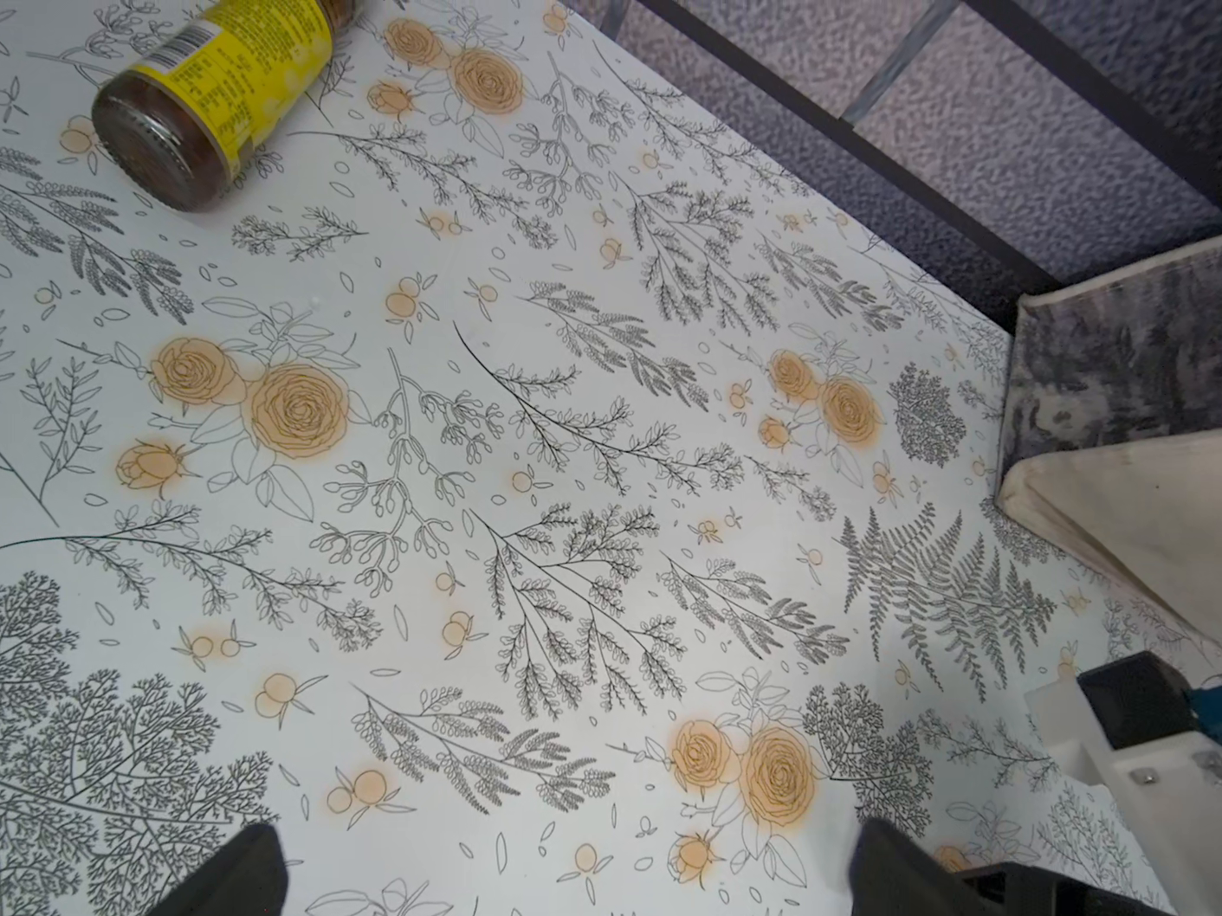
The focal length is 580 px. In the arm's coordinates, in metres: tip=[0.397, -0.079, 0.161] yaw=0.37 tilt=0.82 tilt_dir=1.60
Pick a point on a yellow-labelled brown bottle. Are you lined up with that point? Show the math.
Yellow-labelled brown bottle: pixel (188, 110)
Where the gripper would land, going straight down: (433, 763)
Gap right in the image: about -0.107 m
Gap up in the image: about 0.214 m
Image right, in the arm's axes = (cos(yaw), sin(yaw)) = (cos(0.37), sin(0.37)) = (0.932, 0.362)
Image up, in the arm's axes = (-sin(yaw), cos(yaw)) = (-0.362, 0.932)
Move = gap right * image right + gap up * image up = -0.107 * (0.932, 0.362) + 0.214 * (-0.362, 0.932) = (-0.177, 0.161) m
Goal = tip + move = (0.397, -0.079) + (-0.177, 0.161) = (0.220, 0.082) m
Length of the move = sqrt((-0.177)^2 + 0.161^2) = 0.239 m
Lined up (within 0.02 m)? 0.239 >= 0.02, so no
